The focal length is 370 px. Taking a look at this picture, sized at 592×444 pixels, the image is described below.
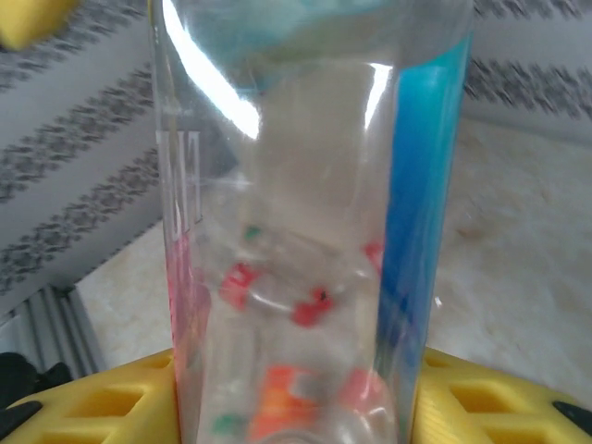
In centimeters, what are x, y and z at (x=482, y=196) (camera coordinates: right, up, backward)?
(26.5, 4.2, -51.6)

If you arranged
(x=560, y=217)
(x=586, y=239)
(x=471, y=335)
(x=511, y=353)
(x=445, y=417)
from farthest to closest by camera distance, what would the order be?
(x=560, y=217)
(x=586, y=239)
(x=471, y=335)
(x=511, y=353)
(x=445, y=417)

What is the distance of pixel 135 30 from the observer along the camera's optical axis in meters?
0.616

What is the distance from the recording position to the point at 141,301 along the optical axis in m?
0.585

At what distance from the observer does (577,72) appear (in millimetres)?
478

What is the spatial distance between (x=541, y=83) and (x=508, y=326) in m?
0.363

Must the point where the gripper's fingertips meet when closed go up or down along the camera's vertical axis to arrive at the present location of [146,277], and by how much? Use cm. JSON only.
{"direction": "down", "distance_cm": 5.4}

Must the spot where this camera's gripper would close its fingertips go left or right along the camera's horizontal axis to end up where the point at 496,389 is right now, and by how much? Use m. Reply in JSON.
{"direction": "right", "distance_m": 0.038}

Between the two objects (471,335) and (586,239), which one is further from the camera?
(586,239)

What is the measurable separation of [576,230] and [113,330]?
0.655 metres

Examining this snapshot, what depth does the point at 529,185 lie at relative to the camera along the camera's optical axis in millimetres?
504

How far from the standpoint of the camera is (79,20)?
56.3 centimetres

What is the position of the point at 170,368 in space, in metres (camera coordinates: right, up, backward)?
(-0.027, -0.030, -0.077)

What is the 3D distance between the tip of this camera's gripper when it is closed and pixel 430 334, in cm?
36.0

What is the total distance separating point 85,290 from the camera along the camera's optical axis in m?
0.647

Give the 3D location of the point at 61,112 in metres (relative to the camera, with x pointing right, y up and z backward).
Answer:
(-0.390, 0.189, -0.598)

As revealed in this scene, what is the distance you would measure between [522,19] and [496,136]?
16.9 centimetres

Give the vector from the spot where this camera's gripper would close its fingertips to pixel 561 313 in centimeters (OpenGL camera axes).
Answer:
(28.0, -5.7, -28.7)

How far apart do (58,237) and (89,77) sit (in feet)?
0.972

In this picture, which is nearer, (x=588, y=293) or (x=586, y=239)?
(x=588, y=293)

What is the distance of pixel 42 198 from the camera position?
2.071 feet

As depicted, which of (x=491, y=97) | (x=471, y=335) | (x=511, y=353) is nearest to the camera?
(x=511, y=353)

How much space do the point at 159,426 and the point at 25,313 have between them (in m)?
0.765

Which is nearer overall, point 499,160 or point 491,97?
point 499,160

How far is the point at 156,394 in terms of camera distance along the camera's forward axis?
67mm

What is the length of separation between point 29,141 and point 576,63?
0.815 m

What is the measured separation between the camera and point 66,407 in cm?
6.3
